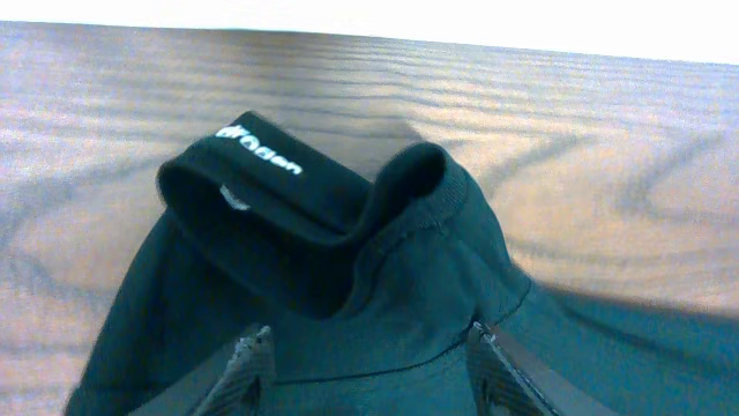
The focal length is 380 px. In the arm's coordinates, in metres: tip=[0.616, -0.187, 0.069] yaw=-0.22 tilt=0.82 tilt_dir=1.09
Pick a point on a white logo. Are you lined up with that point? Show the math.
White logo: at (234, 132)
Where the gripper would land if lowered vertically: (327, 338)
Gap right in the picture ≈ -0.045 m
Gap up in the picture ≈ 0.080 m
Picture right, in the arm's axes = (cos(yaw), sin(yaw)) = (cos(-0.22), sin(-0.22)) = (0.976, -0.218)
Picture up, in the arm's axes = (-sin(yaw), cos(yaw)) = (0.218, 0.976)
Move = gap right * picture right + gap up * picture up = -0.045 * (0.976, -0.218) + 0.080 * (0.218, 0.976) = (-0.026, 0.088) m
Goal = tip + move = (0.616, -0.187) + (-0.026, 0.088) = (0.590, -0.099) m
Length of the move = sqrt((-0.026)^2 + 0.088^2) = 0.092 m
Lined up (within 0.02 m)? 0.092 >= 0.02, so no
